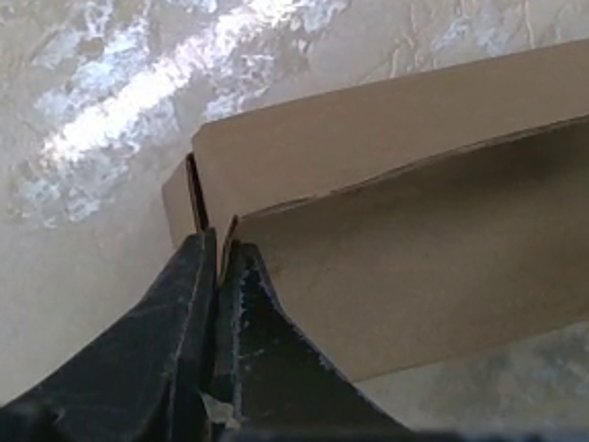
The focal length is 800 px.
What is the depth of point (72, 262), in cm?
23.7
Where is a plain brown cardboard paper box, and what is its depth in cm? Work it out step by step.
Location: (455, 211)
Opposite edges: (528, 54), (585, 318)
Size in the image = √((585 − 528)² + (318 − 54)²) = 270 px
Real size ≈ 5.8 cm
Depth = focal length × real size / size in the image = 800 × 5.8 / 270 = 17.2 cm
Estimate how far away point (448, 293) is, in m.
0.166
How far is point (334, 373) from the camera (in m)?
0.086
